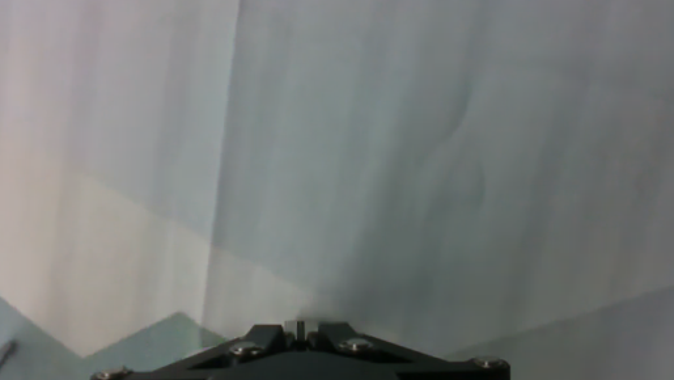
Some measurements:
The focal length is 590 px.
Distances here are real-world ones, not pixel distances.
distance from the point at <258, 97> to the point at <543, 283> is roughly 0.14 meters
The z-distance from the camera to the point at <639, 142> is 0.24 meters.
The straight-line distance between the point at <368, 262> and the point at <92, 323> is 0.13 meters.
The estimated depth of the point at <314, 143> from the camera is 0.25 meters.
